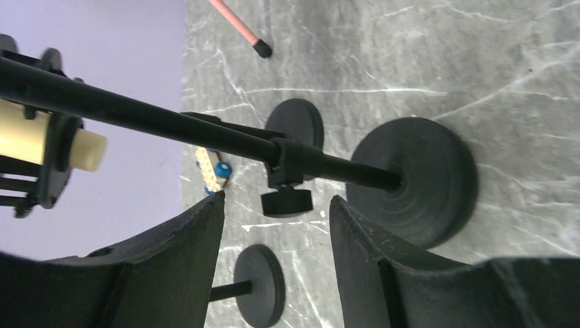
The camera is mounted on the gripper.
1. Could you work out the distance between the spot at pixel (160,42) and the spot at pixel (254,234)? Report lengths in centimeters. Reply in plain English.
The estimated distance from the spot at pixel (254,234) to the spot at pixel (160,42) is 56.5 centimeters.
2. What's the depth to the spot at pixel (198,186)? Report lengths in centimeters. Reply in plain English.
The spot at pixel (198,186) lies at roughly 61.1 centimeters from the camera.
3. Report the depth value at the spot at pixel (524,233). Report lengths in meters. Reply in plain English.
The z-distance from the camera to the spot at pixel (524,233) is 0.195 meters.
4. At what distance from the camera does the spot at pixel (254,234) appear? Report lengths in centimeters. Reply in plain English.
The spot at pixel (254,234) is at a depth of 43.8 centimeters.
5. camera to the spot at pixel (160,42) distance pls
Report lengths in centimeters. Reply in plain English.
The spot at pixel (160,42) lies at roughly 72.4 centimeters from the camera.
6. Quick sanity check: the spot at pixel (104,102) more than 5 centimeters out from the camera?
yep
